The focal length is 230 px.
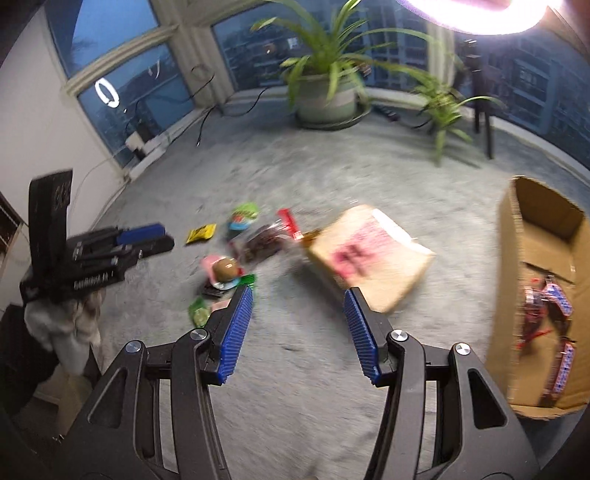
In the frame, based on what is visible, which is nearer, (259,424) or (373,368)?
(373,368)

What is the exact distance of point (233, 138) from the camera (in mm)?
486

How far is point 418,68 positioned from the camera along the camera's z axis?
0.352 meters

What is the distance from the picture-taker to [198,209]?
35.5 cm

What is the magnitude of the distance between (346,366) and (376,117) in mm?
447

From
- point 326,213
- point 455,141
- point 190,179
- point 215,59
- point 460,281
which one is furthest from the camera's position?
point 215,59

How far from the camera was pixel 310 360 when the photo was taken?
0.610ft

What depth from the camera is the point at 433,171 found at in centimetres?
28.7

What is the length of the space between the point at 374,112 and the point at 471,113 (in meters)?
0.241

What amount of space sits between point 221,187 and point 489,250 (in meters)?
0.413

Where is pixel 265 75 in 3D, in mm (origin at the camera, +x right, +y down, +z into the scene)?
(-96, -502, 593)

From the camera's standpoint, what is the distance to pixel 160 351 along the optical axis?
6.5 centimetres

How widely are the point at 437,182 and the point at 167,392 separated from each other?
441 mm

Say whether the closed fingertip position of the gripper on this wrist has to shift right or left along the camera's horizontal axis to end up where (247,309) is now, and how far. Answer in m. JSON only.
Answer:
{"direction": "left", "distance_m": 0.025}

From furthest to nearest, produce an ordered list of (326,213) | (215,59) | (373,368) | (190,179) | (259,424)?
1. (215,59)
2. (190,179)
3. (326,213)
4. (259,424)
5. (373,368)

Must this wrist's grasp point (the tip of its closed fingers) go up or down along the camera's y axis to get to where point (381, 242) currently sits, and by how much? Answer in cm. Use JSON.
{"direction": "up", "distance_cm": 2.9}

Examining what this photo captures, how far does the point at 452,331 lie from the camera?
16.4cm

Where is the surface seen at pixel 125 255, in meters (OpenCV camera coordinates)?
(-0.150, 0.019, 0.159)

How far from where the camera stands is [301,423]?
0.490ft

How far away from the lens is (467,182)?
261 millimetres

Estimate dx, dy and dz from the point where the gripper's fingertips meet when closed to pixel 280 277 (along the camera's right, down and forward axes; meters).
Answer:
(-0.018, 0.011, 0.118)

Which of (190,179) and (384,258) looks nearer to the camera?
(384,258)

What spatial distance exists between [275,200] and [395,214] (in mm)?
165

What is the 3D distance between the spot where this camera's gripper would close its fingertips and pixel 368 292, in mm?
81

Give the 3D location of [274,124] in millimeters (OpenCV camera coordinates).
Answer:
(-49, -249, 476)

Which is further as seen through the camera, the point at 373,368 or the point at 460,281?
the point at 460,281

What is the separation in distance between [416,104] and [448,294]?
0.431 m
